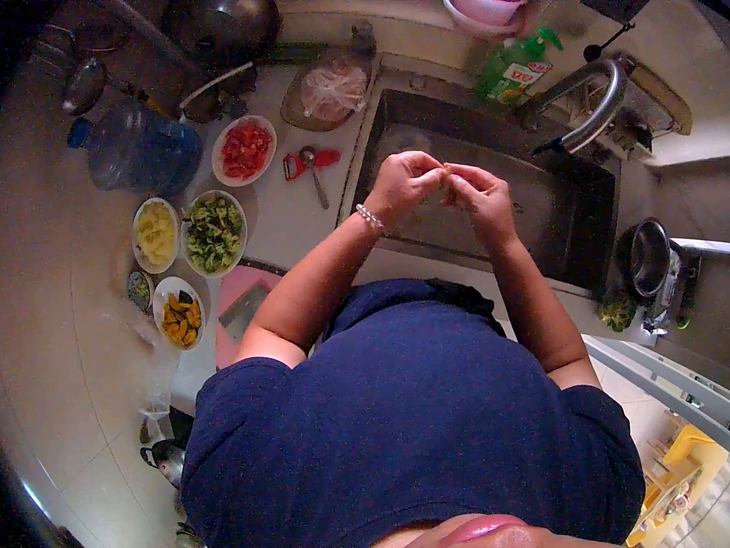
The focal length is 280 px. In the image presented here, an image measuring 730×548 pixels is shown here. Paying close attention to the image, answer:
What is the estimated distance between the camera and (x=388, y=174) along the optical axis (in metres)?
0.323

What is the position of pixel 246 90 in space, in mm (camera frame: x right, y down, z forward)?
(-301, -441, 537)

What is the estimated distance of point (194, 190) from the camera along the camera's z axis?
1.883ft

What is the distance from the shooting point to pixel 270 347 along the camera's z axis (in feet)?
0.950

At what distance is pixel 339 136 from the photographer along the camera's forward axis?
1.877 ft

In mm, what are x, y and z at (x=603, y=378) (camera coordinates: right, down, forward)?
(1643, 733, 1342)

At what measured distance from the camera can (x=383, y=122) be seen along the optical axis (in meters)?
0.702

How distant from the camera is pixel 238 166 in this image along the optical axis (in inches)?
22.55

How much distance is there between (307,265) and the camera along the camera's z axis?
1.078ft

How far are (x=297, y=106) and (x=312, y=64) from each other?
0.115 m

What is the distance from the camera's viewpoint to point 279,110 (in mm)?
550

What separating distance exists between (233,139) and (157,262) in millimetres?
361

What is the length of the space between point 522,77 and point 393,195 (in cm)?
40.7

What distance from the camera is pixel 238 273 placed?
0.633 metres

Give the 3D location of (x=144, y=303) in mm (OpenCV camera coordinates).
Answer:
(-609, 74, 598)

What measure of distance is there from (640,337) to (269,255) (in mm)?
1168
